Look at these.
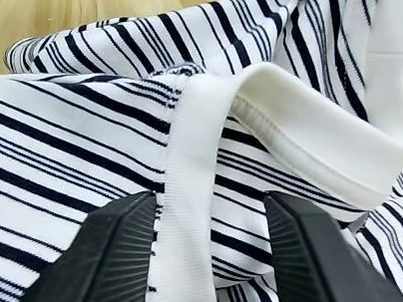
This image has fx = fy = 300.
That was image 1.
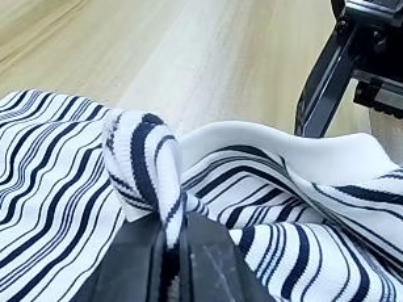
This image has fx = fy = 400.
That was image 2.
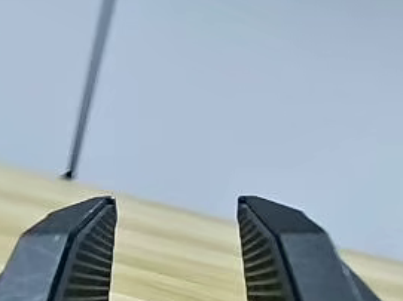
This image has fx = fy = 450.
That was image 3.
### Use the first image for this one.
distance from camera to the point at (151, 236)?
~0.095 m

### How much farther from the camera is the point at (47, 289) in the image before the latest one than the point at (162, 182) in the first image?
0.024 m

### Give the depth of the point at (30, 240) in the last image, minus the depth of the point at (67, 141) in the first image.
-0.056 m

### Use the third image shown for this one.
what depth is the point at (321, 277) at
~0.064 m

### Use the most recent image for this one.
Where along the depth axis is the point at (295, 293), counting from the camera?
~0.062 m

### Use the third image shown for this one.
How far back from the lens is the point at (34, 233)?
~0.072 m

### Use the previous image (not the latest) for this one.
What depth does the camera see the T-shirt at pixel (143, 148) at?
~0.087 m

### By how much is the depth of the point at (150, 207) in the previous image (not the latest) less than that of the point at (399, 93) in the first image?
0.030 m

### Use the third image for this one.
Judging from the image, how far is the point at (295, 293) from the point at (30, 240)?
~0.041 m

